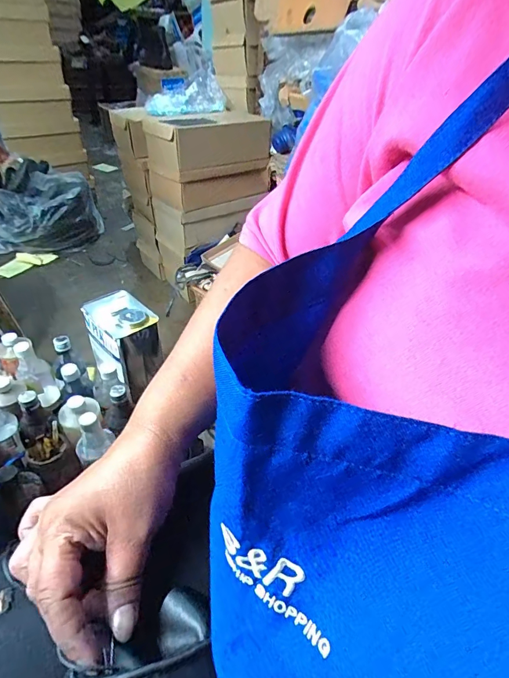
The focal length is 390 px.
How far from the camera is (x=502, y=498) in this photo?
0.392 ft

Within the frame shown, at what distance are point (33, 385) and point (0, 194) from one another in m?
0.819

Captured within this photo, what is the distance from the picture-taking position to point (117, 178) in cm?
213.6

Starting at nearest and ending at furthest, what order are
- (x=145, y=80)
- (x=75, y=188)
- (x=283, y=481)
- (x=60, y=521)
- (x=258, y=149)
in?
(x=283, y=481) < (x=60, y=521) < (x=258, y=149) < (x=75, y=188) < (x=145, y=80)

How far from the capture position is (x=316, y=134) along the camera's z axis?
0.254 meters

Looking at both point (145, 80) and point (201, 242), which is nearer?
point (201, 242)

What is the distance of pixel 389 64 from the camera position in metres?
0.186

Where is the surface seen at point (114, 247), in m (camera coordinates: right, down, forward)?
(-0.546, -0.356, 1.513)

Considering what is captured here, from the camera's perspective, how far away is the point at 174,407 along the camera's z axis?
269 mm

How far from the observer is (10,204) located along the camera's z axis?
4.238 feet

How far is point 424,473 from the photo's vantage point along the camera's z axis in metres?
0.124

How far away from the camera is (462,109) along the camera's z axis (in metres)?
0.143

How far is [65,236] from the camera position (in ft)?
4.691

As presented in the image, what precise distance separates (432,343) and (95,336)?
778mm

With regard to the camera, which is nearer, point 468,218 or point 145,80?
point 468,218

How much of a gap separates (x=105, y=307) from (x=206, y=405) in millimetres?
635

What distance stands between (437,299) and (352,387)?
0.049m

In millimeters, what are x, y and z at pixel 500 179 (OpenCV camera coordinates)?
(90, -58, 142)

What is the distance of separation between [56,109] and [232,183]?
38.89 inches

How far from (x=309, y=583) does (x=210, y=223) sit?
106.0cm

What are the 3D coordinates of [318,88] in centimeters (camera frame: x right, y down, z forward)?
(12.3, -48.2, 75.0)

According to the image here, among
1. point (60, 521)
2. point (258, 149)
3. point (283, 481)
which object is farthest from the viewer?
point (258, 149)

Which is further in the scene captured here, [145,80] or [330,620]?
[145,80]
